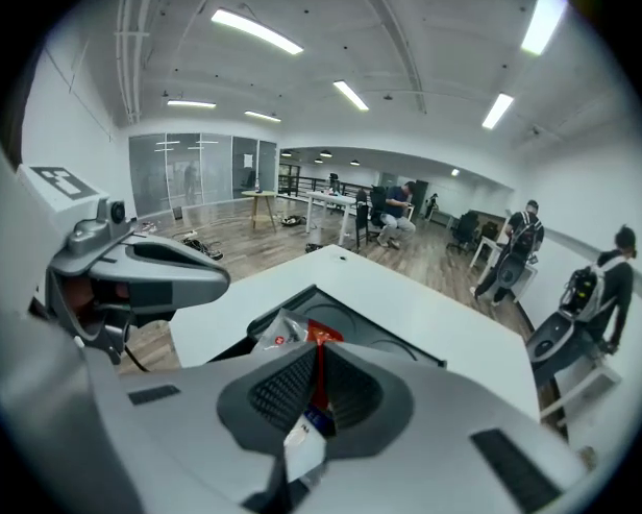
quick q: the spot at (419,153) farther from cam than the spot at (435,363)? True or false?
true
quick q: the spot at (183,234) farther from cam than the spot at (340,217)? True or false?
false
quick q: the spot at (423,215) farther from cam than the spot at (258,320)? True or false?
true
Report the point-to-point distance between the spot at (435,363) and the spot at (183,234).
about 11.4 ft
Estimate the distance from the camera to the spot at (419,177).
about 13.0 ft
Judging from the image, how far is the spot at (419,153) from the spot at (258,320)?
about 15.7 ft
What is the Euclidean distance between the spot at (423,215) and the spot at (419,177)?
about 3.9 ft
